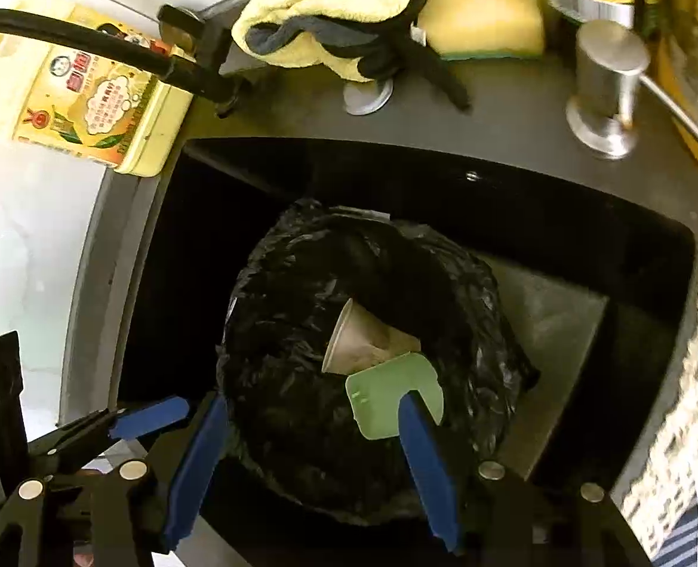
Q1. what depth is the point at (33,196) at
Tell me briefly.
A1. That's 270 mm.

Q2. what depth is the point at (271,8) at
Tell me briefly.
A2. That's 202 mm.

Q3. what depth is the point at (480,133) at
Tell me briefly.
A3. That's 171 mm.

